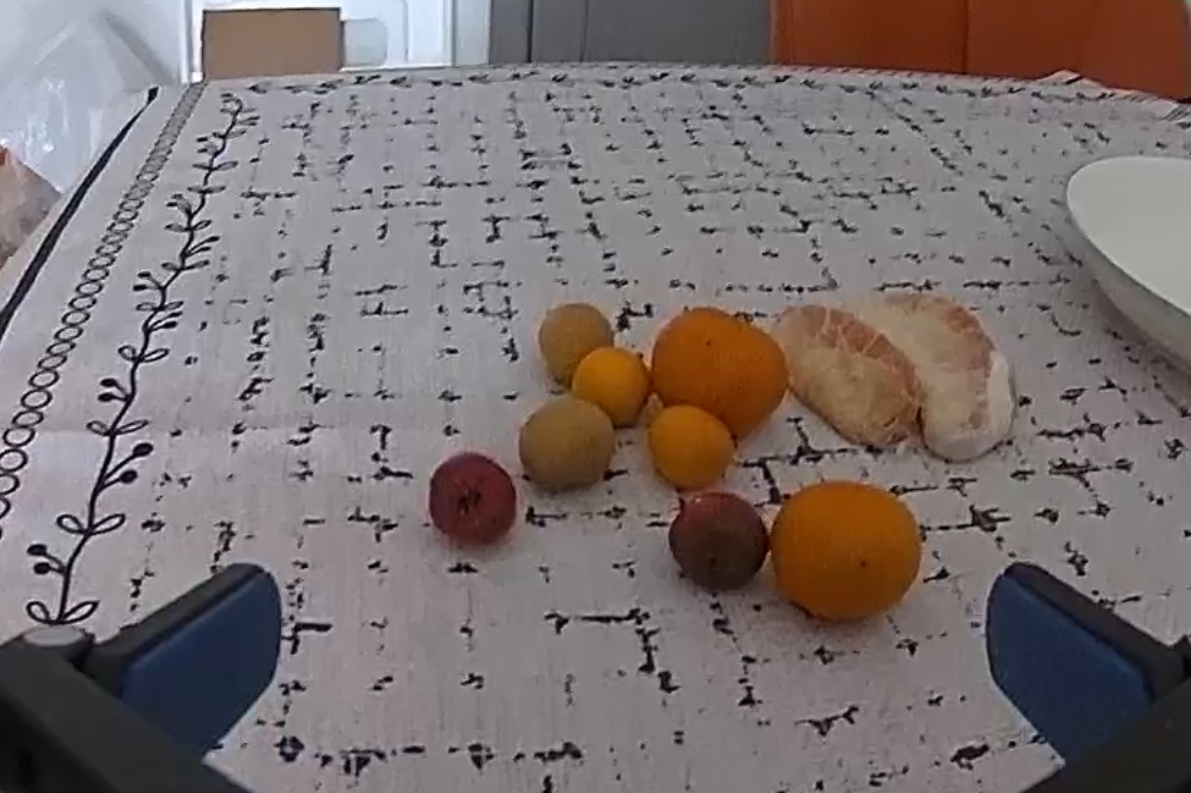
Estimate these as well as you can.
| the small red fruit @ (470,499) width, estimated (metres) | 0.024 |
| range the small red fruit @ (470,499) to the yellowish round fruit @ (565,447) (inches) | 1.3 |
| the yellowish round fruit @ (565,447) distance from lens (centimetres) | 30.6 |
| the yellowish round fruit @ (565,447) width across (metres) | 0.028 |
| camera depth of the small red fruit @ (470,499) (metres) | 0.285 |
